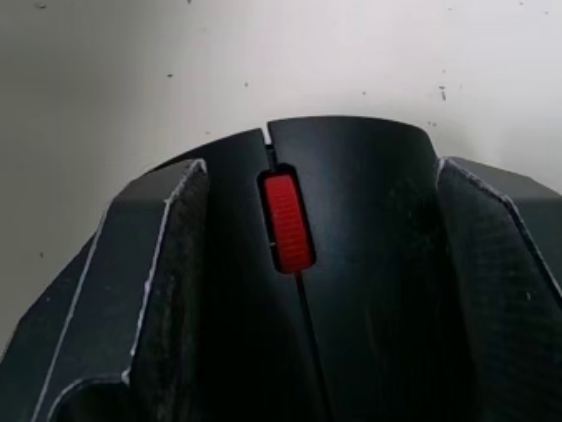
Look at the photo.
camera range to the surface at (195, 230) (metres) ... 0.091
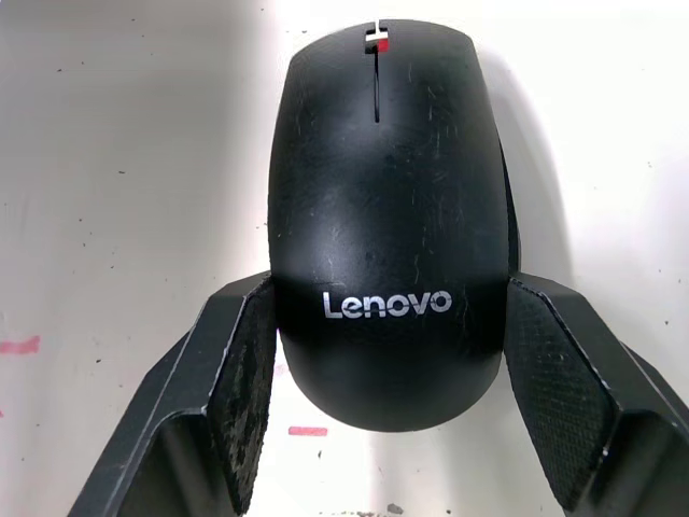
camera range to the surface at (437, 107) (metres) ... 0.095
